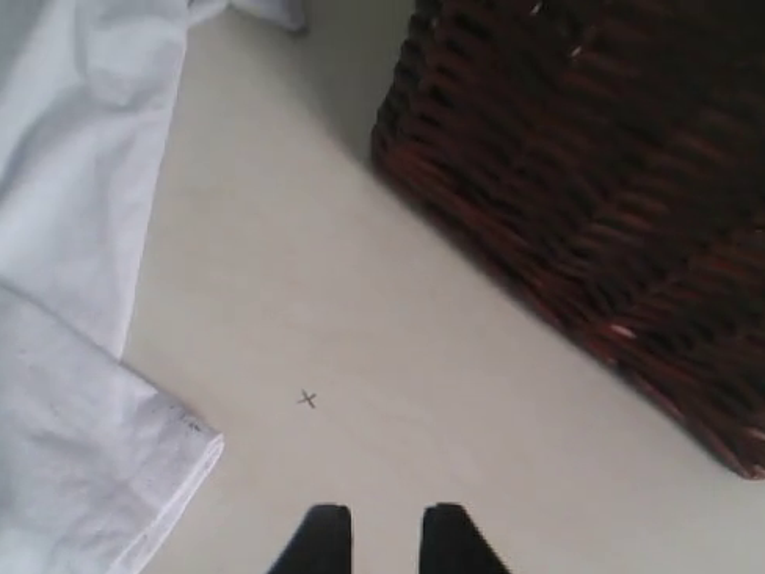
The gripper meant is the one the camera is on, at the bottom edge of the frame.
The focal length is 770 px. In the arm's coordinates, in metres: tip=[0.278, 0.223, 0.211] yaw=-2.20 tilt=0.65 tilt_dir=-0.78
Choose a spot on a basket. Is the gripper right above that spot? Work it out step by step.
Basket: at (662, 168)
Going straight down, the gripper lands at: (310, 570)
Gap right in the image: about 0.109 m
Gap up in the image: about 0.135 m
Image right, in the arm's axes = (cos(yaw), sin(yaw)) = (cos(-2.20), sin(-2.20)) = (-0.589, -0.808)
Image up, in the arm's axes = (-sin(yaw), cos(yaw)) = (0.808, -0.589)
Move = gap right * image right + gap up * image up = 0.109 * (-0.589, -0.808) + 0.135 * (0.808, -0.589) = (0.045, -0.168) m
New position = tip + move = (0.278, 0.223) + (0.045, -0.168) = (0.323, 0.055) m
Length of the move = sqrt(0.045^2 + (-0.168)^2) = 0.174 m
Lined up (within 0.02 m)? 0.174 >= 0.02, so no
